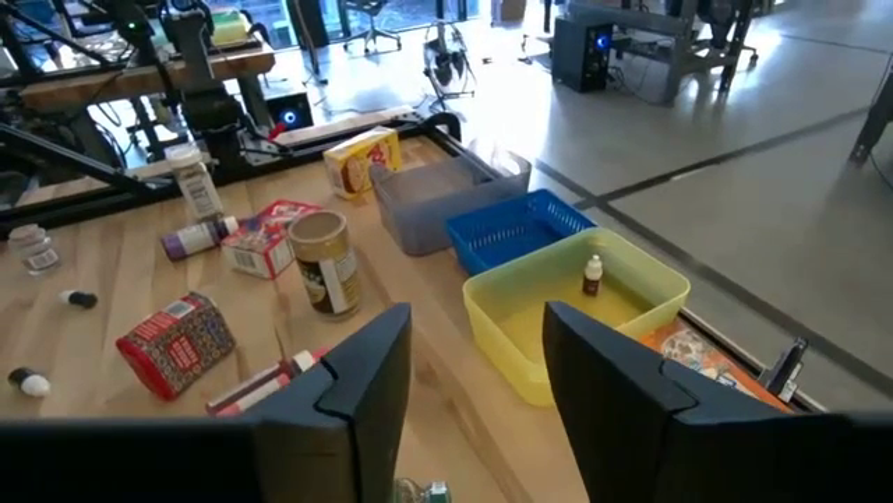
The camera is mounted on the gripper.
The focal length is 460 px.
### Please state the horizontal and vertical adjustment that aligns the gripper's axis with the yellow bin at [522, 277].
right 7.0cm / down 13.6cm

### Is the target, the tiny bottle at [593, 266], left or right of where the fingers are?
right

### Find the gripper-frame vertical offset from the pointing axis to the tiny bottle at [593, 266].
down 13.0cm

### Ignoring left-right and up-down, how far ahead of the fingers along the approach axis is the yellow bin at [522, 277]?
33.5cm

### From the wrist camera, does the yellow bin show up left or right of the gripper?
right

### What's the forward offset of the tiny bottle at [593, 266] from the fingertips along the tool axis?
35.0cm

